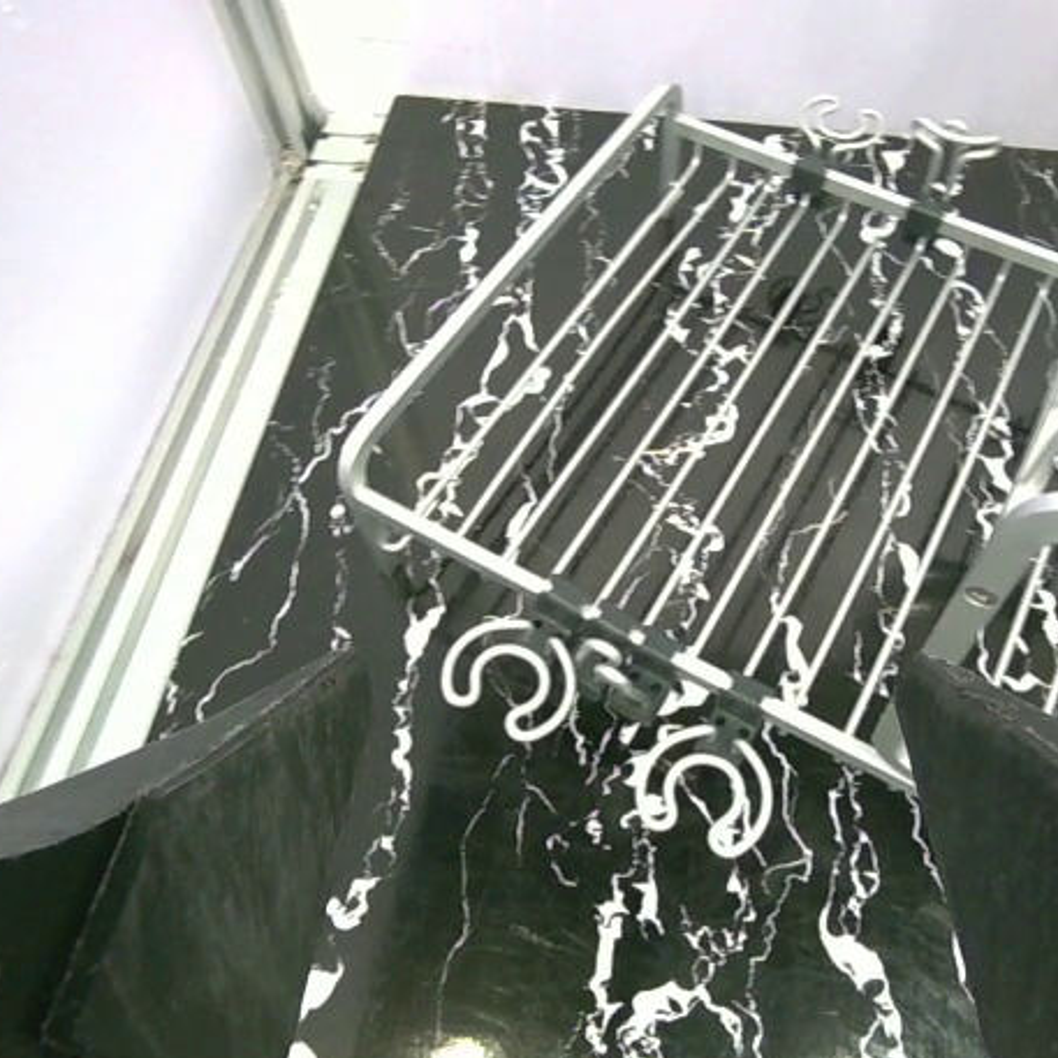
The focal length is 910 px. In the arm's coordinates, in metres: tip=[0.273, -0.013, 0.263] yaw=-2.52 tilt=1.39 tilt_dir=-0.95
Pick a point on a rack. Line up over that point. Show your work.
Rack: at (832, 429)
Where the gripper would land: (638, 924)
Gap right in the picture ≈ 0.101 m
Gap up in the picture ≈ 0.255 m
Picture right, in the arm's axes = (cos(yaw), sin(yaw)) = (cos(-2.52), sin(-2.52)) = (-0.813, -0.582)
Picture up, in the arm's axes = (-sin(yaw), cos(yaw)) = (0.582, -0.813)
Move = gap right · picture right + gap up · picture up = 0.101 · (-0.813, -0.582) + 0.255 · (0.582, -0.813) = (0.066, -0.266) m
Target = tip + move = (0.273, -0.013) + (0.066, -0.266) = (0.339, -0.279) m
Distance to move = √(0.066² + (-0.266)²) = 0.274 m
Lined up already (within 0.02 m)? 0.274 ≥ 0.02, so no
